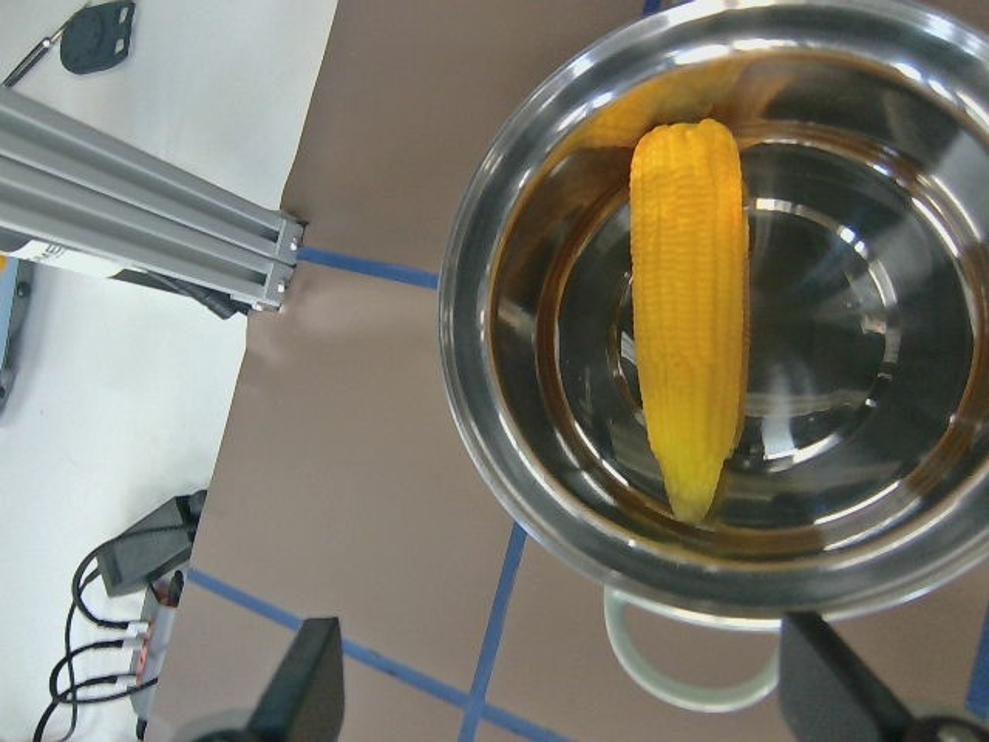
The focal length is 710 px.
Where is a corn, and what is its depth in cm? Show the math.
Location: (688, 217)
Edges: (689, 124), (689, 521)
Apparent size = 521 - 124 = 397 px
Actual size ≈ 17.5 cm
Depth = focal length * actual size / apparent size = 710 * 17.5 / 397 = 31.3 cm
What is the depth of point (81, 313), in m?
0.68
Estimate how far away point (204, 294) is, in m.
0.47
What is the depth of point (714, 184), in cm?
30.9
